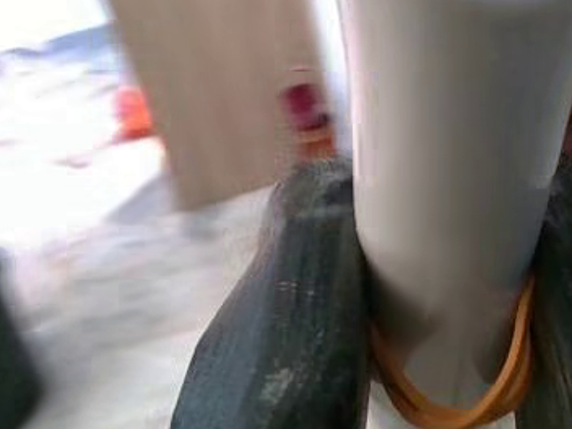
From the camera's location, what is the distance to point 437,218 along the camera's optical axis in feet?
0.21

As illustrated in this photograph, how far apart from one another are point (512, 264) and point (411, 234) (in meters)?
0.01

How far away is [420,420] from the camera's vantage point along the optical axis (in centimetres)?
7.8

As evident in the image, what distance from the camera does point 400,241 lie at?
0.222ft

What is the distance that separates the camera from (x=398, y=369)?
78 mm

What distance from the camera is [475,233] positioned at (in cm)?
6.5

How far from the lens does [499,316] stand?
0.236 ft

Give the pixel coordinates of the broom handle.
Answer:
(470, 85)

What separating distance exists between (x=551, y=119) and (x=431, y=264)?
19 millimetres

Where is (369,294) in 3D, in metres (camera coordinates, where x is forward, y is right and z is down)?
(0.073, 0.009, 0.009)

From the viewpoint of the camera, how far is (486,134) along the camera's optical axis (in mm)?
58

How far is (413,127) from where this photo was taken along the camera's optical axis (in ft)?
0.20

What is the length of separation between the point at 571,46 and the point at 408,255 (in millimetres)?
26

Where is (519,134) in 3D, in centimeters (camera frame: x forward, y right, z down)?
(5.9, 2.2, -0.7)
